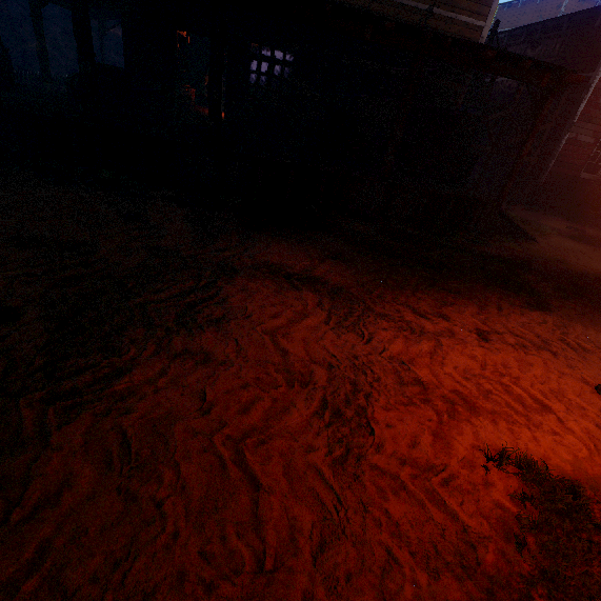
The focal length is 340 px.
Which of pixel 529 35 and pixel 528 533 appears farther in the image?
pixel 529 35

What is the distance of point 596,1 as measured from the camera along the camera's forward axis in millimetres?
26811

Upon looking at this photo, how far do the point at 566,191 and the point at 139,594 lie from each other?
61.2ft

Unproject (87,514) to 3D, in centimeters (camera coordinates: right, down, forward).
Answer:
(-120, 121, 192)

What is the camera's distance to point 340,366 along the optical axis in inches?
132

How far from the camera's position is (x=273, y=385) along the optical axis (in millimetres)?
3015

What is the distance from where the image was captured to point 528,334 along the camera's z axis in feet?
15.5

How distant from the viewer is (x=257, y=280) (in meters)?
4.58

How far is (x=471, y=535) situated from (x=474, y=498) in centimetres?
31

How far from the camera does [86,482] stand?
2063 millimetres

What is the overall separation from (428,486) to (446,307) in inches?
121

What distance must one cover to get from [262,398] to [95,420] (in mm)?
1223

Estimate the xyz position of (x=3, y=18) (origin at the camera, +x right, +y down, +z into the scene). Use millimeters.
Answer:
(-14748, -14005, 17102)

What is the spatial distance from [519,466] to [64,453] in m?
3.35

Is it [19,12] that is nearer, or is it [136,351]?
[136,351]

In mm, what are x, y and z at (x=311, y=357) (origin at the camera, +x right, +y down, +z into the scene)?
(110, 589, 3462)

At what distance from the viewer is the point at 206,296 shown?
4.06m

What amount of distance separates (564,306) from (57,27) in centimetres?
2602

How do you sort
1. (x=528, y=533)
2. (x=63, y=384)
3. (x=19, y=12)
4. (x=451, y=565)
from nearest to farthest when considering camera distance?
(x=451, y=565) → (x=528, y=533) → (x=63, y=384) → (x=19, y=12)

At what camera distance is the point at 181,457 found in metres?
2.30

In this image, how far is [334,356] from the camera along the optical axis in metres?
3.52

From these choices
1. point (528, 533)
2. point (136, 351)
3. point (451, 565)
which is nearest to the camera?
point (451, 565)

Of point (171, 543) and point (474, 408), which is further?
point (474, 408)
